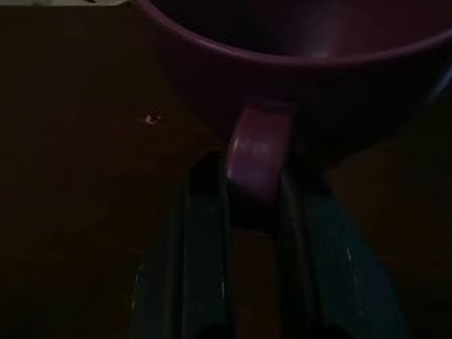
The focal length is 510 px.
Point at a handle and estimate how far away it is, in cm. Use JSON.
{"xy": [263, 131], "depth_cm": 9.9}
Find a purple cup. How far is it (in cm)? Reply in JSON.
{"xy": [314, 14], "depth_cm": 17.2}
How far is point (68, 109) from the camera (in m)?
0.433
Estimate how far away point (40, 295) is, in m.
0.260
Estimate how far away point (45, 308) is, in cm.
25.2
